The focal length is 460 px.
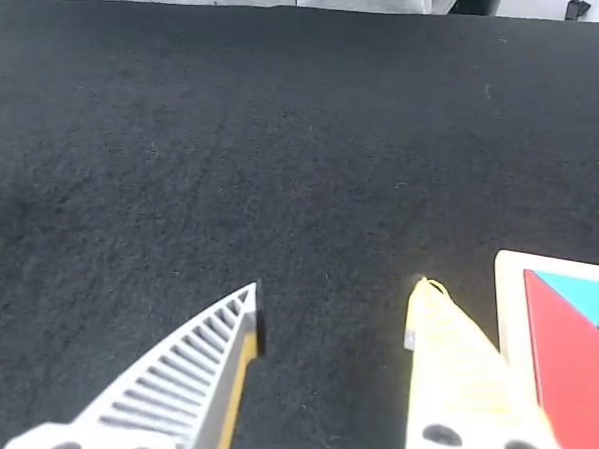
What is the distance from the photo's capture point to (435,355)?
0.100m

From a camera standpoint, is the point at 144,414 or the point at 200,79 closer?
the point at 144,414

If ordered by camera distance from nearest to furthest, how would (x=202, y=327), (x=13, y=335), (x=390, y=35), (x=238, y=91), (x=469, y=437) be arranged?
(x=469, y=437) < (x=202, y=327) < (x=13, y=335) < (x=238, y=91) < (x=390, y=35)

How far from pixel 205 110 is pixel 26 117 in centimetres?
11.9

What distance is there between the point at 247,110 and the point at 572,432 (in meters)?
0.241

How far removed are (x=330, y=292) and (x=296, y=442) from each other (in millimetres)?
67

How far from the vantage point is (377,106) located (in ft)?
0.984

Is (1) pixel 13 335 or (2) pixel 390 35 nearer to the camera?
(1) pixel 13 335

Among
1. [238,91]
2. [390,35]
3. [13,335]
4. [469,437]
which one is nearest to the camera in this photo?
[469,437]

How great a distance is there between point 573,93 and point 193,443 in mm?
324

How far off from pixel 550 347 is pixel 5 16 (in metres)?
0.466

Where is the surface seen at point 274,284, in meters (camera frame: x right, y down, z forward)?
(-0.012, 0.029, 0.221)

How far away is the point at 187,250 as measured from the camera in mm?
233

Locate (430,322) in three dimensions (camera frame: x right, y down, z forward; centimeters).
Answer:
(3.2, 2.4, 11.3)

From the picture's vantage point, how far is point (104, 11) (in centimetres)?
38.6

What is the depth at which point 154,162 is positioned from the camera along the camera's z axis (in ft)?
0.891

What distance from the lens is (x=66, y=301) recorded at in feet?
0.707

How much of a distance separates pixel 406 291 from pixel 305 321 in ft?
0.163

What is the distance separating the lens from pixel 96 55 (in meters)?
0.343

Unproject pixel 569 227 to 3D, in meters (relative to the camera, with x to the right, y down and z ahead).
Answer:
(0.138, 0.001, 0.240)

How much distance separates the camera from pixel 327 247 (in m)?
0.234

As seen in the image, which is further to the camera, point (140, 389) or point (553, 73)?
point (553, 73)

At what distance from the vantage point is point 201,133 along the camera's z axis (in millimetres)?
287
